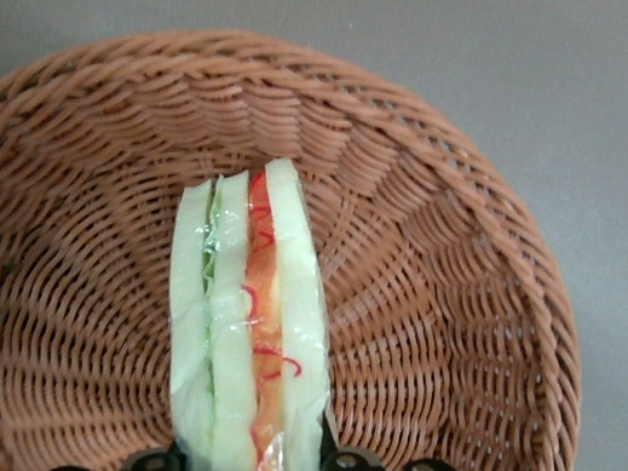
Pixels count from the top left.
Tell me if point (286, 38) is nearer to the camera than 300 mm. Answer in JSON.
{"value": true}
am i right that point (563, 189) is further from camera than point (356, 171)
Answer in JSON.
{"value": true}
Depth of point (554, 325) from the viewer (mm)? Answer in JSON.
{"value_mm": 175}
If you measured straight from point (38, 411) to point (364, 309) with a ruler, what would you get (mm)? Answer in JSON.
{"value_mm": 158}
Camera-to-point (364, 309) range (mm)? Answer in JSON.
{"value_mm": 211}
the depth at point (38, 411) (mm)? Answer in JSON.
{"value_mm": 216}
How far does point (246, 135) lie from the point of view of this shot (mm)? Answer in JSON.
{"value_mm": 194}
